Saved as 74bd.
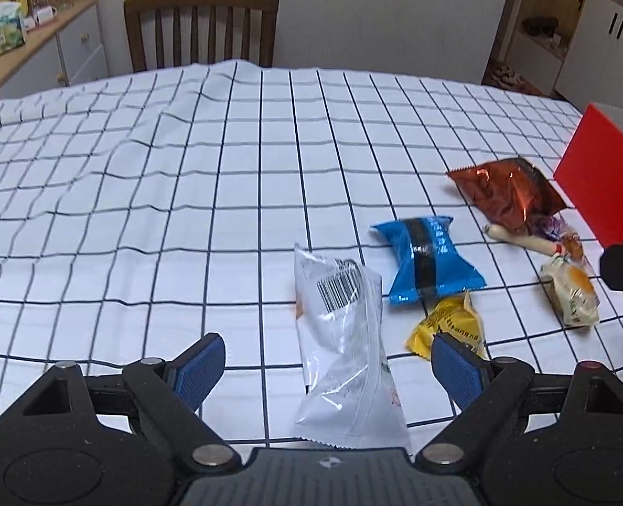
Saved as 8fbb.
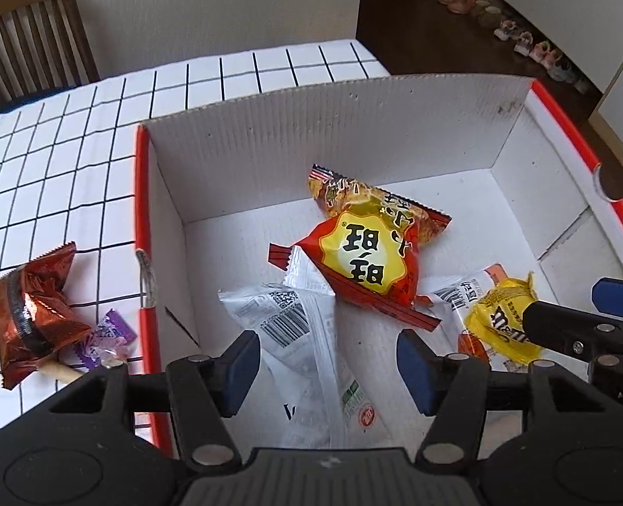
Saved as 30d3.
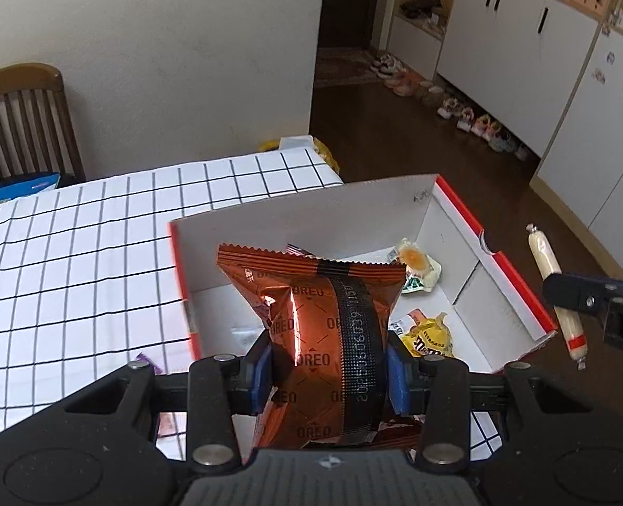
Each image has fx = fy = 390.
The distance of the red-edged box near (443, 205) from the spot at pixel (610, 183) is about 1523 mm.
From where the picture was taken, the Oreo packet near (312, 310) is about 133 mm away.
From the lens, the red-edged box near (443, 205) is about 395 mm away.
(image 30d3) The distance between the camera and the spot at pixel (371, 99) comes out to 2303 mm.
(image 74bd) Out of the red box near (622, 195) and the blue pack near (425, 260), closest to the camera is the blue pack.
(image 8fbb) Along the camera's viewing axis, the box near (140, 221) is 174 mm out.
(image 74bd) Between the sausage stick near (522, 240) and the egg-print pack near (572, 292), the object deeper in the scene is the sausage stick.
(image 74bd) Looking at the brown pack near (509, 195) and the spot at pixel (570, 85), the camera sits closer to the brown pack near (509, 195).
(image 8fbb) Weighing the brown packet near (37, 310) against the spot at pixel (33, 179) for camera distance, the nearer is the brown packet near (37, 310).
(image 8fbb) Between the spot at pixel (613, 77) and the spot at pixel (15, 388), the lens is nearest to the spot at pixel (15, 388).
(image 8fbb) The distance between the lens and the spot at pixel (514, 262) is 283 mm.
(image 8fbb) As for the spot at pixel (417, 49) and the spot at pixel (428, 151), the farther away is the spot at pixel (417, 49).
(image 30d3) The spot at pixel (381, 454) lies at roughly 61 mm from the camera.
